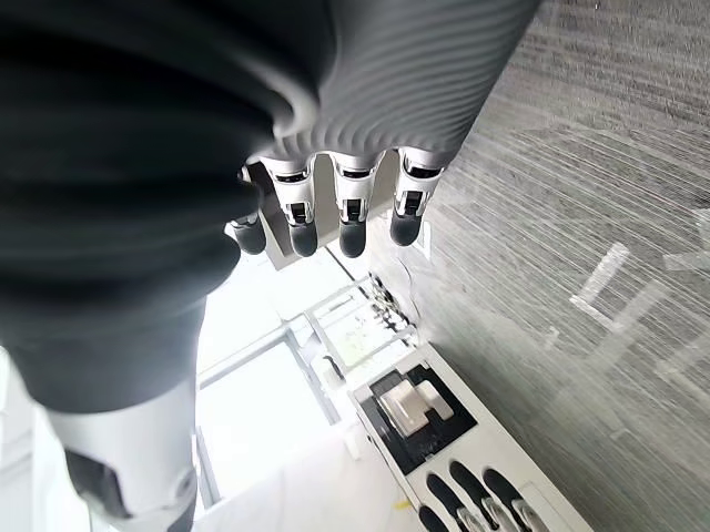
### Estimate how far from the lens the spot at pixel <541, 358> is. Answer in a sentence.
Looking through the camera, the spot at pixel <541, 358> is about 146.3 cm away.

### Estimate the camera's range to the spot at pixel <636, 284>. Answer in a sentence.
Along the camera's viewing axis, the spot at pixel <636, 284> is 91.3 cm out.

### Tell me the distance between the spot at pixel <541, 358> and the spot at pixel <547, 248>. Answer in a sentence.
Going straight from the spot at pixel <541, 358> to the spot at pixel <547, 248> covers 57.2 cm.

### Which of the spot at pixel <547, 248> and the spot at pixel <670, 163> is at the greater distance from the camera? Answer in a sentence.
Between the spot at pixel <547, 248> and the spot at pixel <670, 163>, the more distant from the lens is the spot at pixel <547, 248>.

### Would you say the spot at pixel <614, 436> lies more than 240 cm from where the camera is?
no

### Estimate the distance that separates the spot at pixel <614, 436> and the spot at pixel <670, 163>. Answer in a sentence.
The real-world distance between the spot at pixel <614, 436> and the spot at pixel <670, 163> is approximately 106.1 cm.

